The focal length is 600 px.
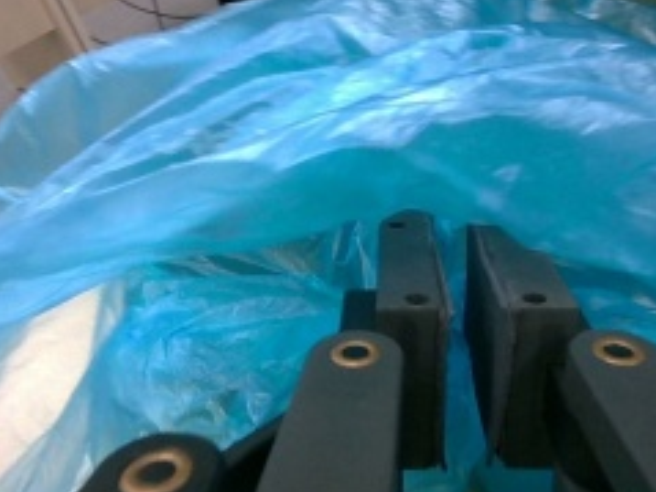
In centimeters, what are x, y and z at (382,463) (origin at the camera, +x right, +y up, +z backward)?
(0.5, -2.0, -5.6)

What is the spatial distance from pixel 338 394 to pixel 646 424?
0.105 ft

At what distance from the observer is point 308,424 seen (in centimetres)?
6.2

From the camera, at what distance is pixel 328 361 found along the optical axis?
0.071m

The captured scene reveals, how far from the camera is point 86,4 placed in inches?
61.14

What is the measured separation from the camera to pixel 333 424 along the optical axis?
0.203 ft

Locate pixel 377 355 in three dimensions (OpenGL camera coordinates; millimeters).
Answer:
(6, -13, -72)

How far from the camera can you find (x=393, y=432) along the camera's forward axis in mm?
60

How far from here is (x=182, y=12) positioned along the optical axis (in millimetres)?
2130

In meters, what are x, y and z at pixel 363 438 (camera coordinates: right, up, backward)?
(0.004, -0.019, -0.060)

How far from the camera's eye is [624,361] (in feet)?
0.222

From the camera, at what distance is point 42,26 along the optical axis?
1.521m

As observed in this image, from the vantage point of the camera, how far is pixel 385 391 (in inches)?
2.61
